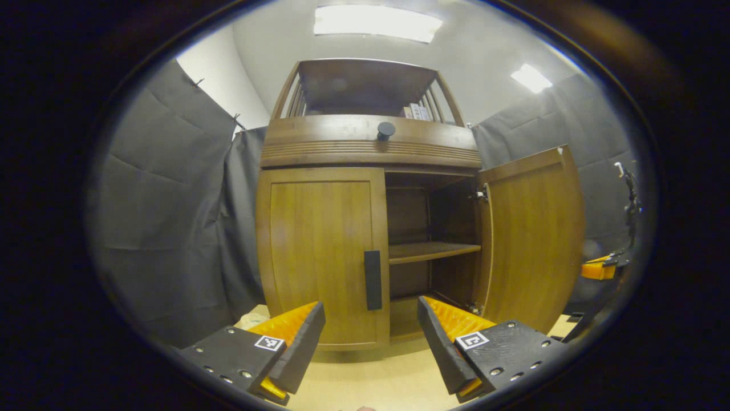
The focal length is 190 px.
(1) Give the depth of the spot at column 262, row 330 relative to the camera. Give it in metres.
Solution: It's about 0.077m away.
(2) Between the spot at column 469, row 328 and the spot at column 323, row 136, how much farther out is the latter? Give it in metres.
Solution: 0.200m, approximately.
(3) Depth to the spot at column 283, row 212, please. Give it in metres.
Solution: Roughly 0.258m.
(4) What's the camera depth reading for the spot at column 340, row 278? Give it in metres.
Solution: It's about 0.268m away.
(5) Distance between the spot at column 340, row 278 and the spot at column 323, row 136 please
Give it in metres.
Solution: roughly 0.264m
